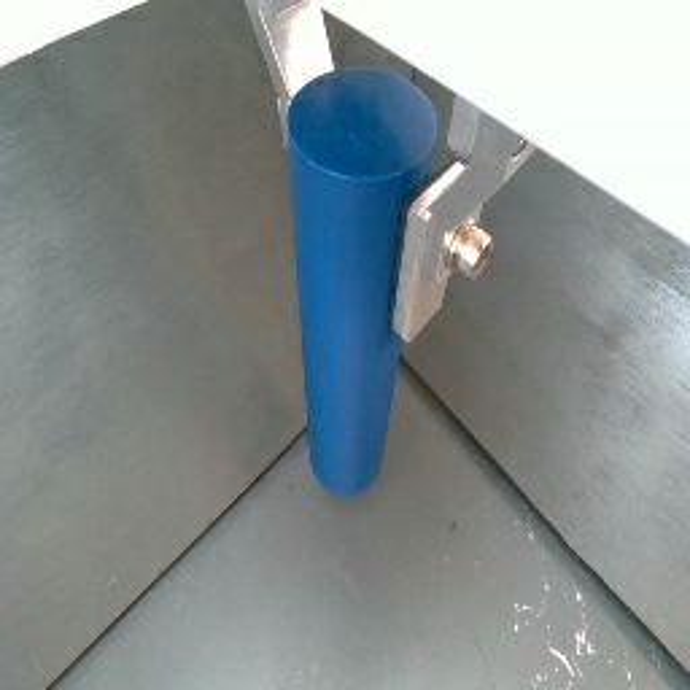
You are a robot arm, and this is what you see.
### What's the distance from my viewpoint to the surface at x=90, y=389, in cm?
22.1

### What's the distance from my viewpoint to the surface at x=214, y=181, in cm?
24.6

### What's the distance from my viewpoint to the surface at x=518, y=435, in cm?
26.2

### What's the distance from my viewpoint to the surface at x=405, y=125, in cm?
11.8

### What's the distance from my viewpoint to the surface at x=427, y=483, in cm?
27.5

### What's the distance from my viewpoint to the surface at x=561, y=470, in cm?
24.8

